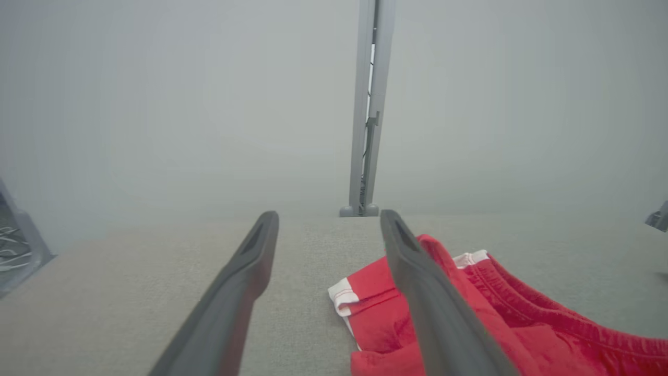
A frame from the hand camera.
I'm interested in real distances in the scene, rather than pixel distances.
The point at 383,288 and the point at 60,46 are 83 cm apart.
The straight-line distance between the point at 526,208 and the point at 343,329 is 81 cm.
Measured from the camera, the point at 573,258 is 36 cm away.
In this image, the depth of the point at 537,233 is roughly 43 cm.
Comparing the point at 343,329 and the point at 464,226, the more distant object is the point at 464,226.
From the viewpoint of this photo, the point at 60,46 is 52 cm away.
